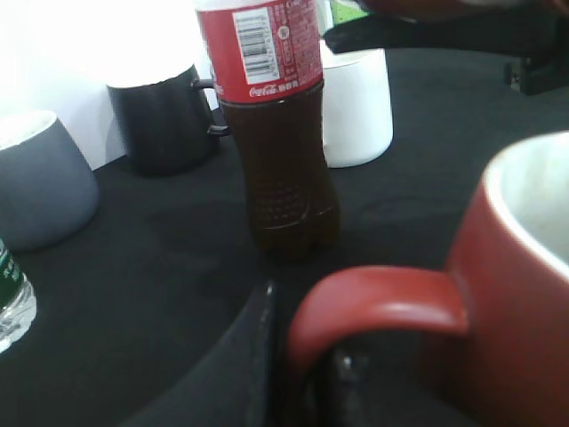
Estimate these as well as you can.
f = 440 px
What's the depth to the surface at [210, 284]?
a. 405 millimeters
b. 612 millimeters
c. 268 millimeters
c.
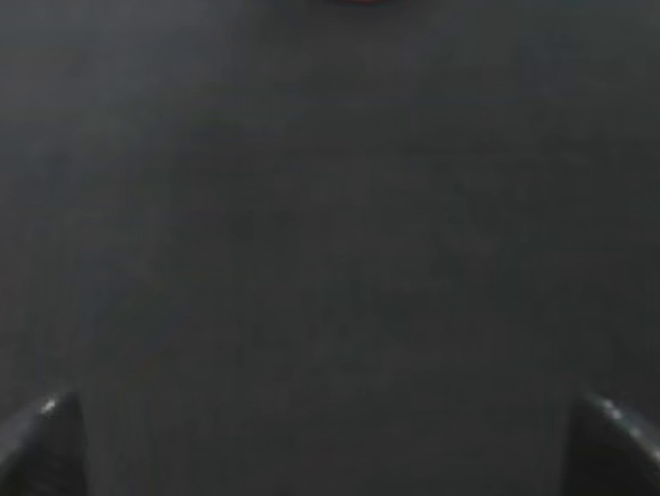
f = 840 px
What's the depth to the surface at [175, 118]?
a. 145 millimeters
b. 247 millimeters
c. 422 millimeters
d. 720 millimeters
c.
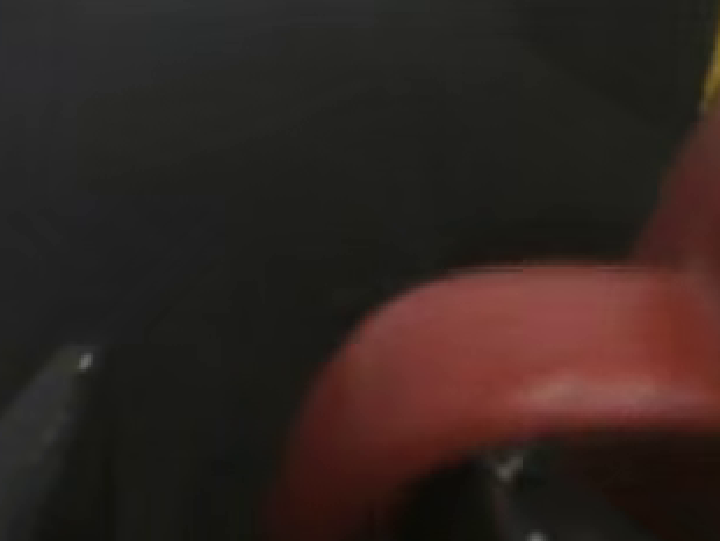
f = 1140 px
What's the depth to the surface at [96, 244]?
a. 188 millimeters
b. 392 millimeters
a.
